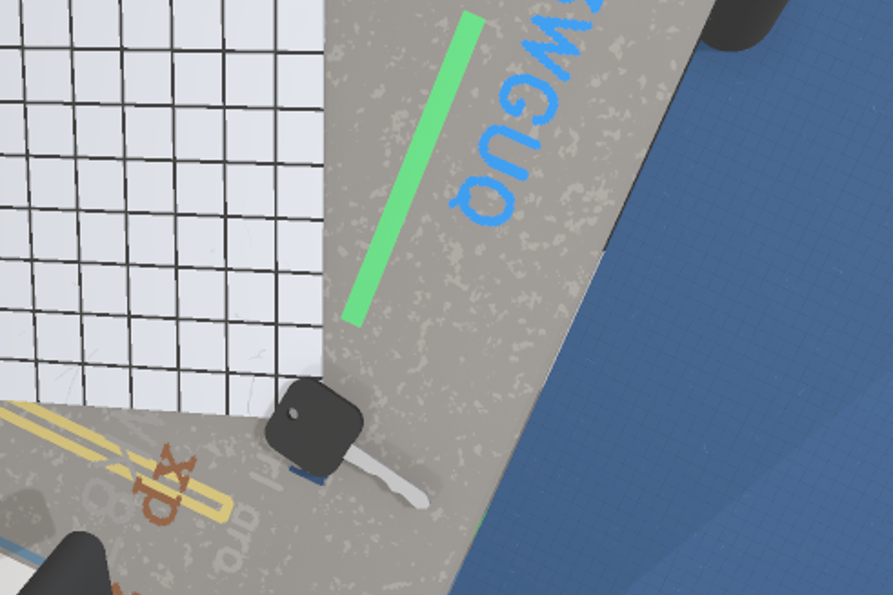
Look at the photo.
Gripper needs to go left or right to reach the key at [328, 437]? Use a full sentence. The side of the gripper that the key at [328, 437] is on is the left.
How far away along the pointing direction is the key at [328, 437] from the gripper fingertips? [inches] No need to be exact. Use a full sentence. The approach-axis offset between the TCP and the key at [328, 437] is 7 in.
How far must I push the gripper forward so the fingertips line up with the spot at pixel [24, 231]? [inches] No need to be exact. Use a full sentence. The approach depth from the fingertips to the spot at pixel [24, 231] is about 8 in.
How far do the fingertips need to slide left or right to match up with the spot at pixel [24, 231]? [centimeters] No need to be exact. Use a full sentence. The left/right displacement of the spot at pixel [24, 231] relative to the tool tip is 17 cm left.
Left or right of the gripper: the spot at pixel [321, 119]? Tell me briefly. The spot at pixel [321, 119] lies to the gripper's left.
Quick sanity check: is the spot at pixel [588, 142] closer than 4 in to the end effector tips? No
